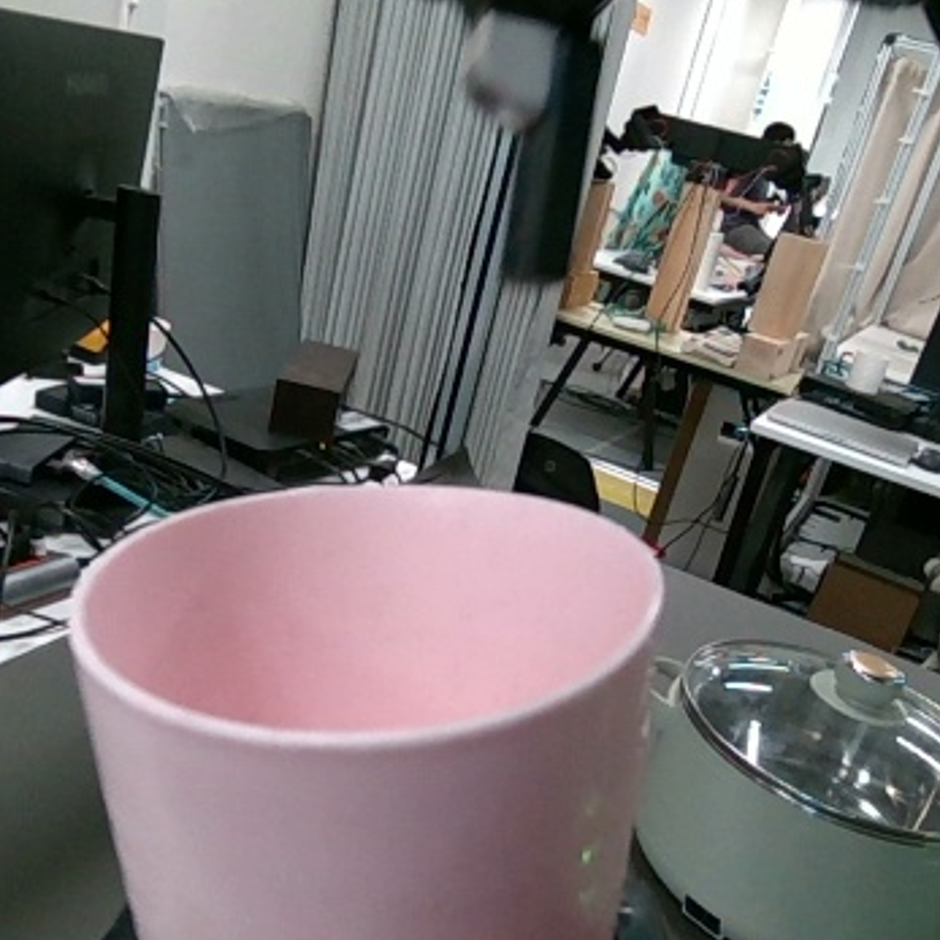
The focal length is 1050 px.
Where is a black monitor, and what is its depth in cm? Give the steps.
Pixel: (23, 204)
Opposite edges: (14, 378), (43, 16)
Size in pixels = sqrt((43 - 14)^2 + (378 - 16)^2) = 363 px
Real size ≈ 31.1 cm
Depth = focal length * real size / size in pixels = 1050 * 31.1 / 363 = 90.0 cm
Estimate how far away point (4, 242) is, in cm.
89.9
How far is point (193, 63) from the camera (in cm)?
216.1
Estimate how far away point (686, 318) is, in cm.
277.6
